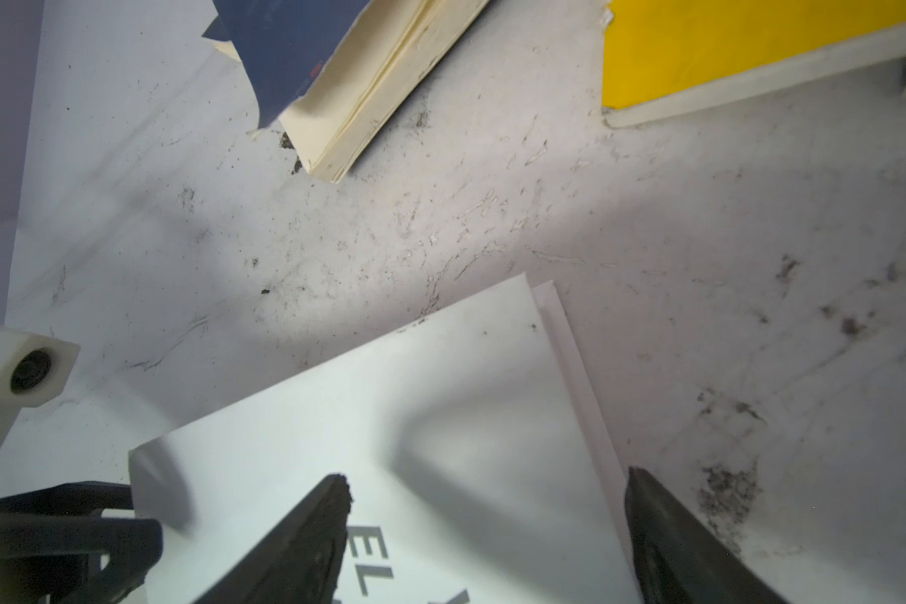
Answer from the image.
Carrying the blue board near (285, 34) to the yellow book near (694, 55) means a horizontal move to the right in the frame.
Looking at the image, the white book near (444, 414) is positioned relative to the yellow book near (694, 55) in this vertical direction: down.
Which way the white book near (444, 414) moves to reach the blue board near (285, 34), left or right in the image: left.
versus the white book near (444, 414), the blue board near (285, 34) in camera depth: farther
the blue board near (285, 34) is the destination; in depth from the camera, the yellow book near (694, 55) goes farther
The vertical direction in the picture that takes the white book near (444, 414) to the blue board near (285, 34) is up.
